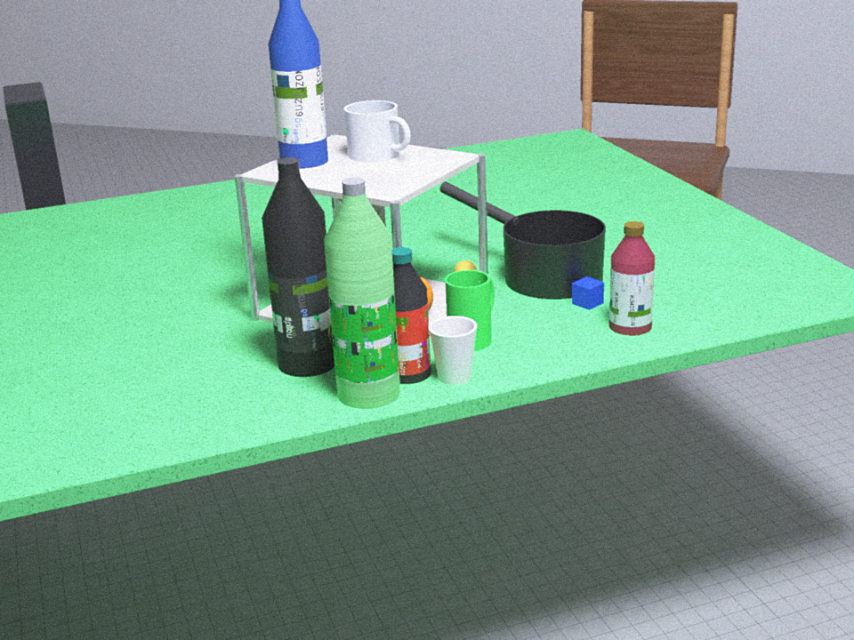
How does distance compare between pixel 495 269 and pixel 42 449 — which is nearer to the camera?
pixel 42 449

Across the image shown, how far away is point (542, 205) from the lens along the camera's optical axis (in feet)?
7.468

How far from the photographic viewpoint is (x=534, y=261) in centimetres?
184.2

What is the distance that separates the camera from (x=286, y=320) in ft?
5.308

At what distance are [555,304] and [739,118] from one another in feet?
9.343

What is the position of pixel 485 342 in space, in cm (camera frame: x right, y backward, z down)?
(8.7, -170.8, 3.4)

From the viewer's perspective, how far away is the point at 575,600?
2.157 metres

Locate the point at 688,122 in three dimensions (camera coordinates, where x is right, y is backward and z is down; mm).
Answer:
(1024, -4479, -776)

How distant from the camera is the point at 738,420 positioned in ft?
8.950

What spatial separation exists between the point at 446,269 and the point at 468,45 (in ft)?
9.406

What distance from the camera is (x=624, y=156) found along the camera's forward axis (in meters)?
2.547

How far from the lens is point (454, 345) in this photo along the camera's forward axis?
5.167 feet

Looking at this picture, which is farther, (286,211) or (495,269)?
(495,269)

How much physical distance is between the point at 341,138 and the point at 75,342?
543 mm

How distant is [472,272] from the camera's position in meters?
1.717

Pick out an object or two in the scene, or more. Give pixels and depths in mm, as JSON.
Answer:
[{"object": "mug", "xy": [471, 301], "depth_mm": 1670}]

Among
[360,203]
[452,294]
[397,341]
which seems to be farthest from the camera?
[452,294]

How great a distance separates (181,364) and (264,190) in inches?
31.80
